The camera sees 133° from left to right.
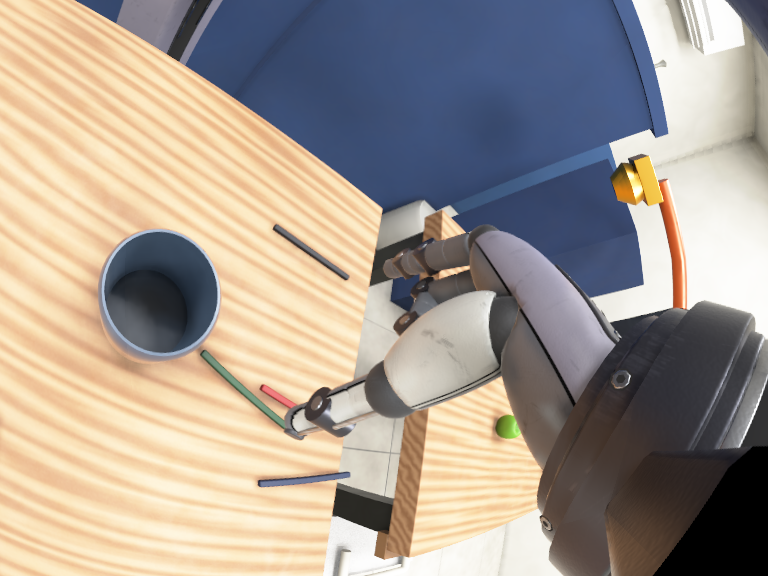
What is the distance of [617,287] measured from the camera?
1257 millimetres

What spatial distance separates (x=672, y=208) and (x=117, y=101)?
1.18 metres

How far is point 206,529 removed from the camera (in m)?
0.24

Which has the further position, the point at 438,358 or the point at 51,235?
the point at 51,235

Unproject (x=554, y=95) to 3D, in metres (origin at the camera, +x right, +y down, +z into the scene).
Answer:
(0.628, -0.709, 0.958)

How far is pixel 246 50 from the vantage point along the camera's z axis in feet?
3.07

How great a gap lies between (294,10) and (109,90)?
0.89 metres

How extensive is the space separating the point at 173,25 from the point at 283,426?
67.1 cm

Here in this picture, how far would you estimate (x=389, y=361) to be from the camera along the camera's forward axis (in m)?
0.09

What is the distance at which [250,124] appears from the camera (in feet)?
1.29

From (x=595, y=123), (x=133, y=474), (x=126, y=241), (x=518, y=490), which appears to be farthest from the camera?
(x=595, y=123)

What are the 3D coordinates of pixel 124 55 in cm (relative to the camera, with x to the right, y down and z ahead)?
(-33.4, -29.9, 25.3)

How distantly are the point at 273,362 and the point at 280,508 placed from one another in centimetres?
17.4

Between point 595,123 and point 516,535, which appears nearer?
point 595,123

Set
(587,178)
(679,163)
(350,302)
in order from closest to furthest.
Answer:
1. (350,302)
2. (587,178)
3. (679,163)

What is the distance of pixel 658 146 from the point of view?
7.249ft

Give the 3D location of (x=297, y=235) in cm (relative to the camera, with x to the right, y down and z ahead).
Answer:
(-11.4, -6.9, 42.0)

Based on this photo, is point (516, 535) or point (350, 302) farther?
point (516, 535)

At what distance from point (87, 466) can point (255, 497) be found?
181 millimetres

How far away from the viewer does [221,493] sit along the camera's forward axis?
0.867ft

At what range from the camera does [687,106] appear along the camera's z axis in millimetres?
1719

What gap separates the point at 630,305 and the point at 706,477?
9.996ft

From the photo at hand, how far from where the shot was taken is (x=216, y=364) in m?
0.30
